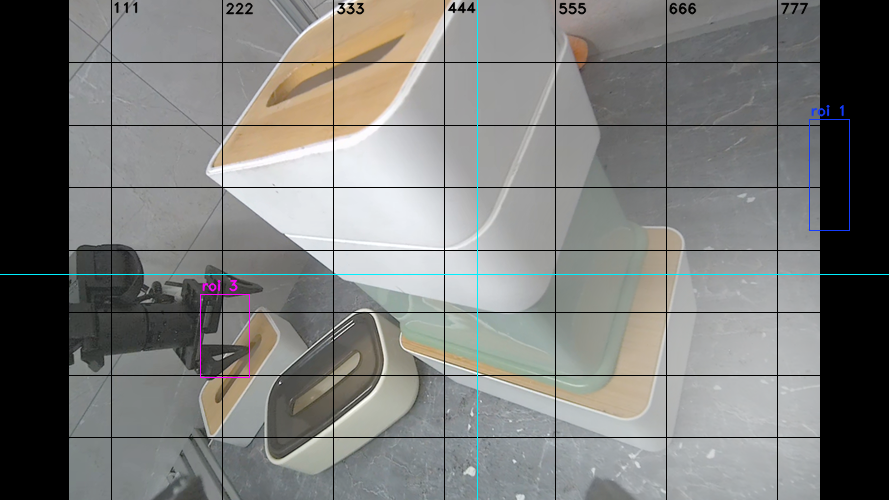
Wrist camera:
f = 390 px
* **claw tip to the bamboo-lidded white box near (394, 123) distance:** 3.9 inches.
